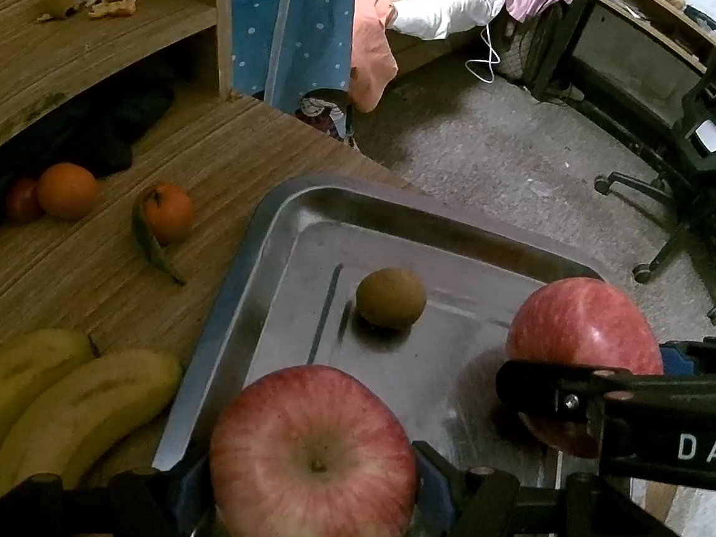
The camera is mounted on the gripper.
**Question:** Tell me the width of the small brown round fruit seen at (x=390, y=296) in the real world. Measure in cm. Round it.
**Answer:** 3 centimeters

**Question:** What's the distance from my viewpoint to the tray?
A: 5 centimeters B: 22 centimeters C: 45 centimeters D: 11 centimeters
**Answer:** B: 22 centimeters

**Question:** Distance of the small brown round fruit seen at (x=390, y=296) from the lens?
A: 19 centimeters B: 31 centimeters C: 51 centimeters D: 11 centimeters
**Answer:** A: 19 centimeters

